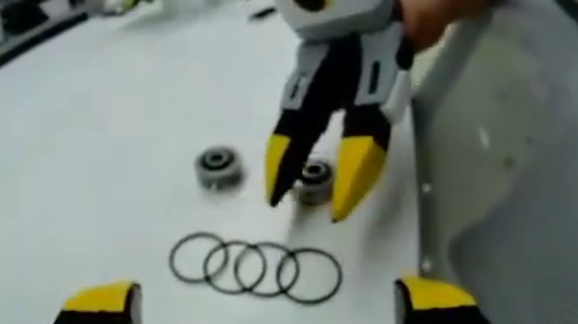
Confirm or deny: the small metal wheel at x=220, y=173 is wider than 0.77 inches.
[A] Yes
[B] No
[A] Yes
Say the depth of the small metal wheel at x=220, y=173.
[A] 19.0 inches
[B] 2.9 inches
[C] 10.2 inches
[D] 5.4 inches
[C] 10.2 inches
